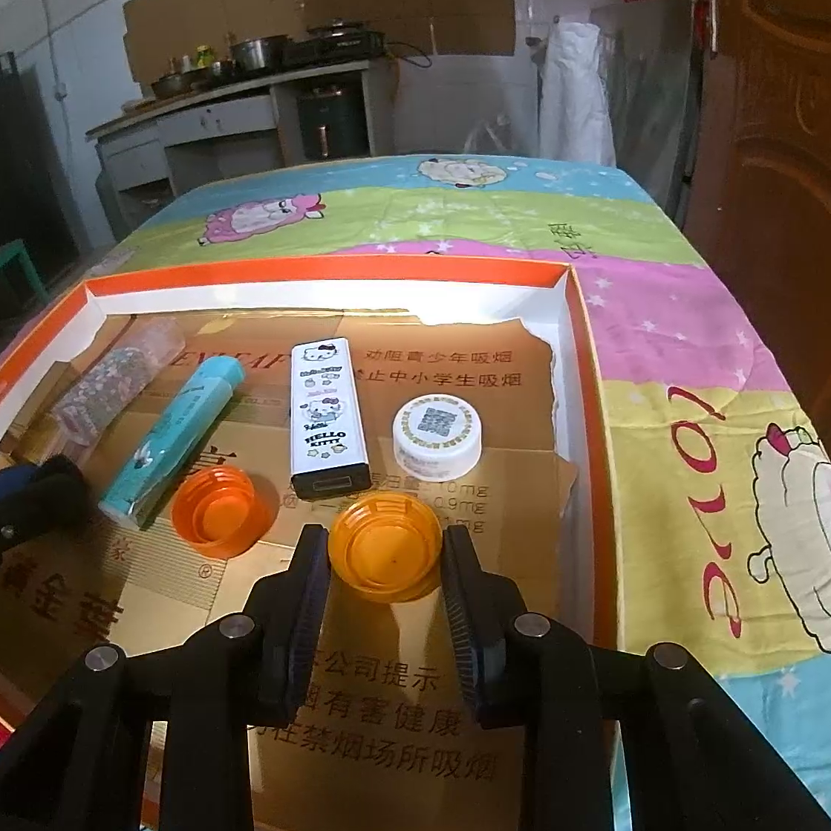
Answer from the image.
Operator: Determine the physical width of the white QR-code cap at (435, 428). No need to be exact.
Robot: 0.03 meters
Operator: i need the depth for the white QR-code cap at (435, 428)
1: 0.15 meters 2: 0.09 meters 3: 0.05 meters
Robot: 1
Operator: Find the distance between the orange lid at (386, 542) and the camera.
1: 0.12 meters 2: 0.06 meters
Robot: 1
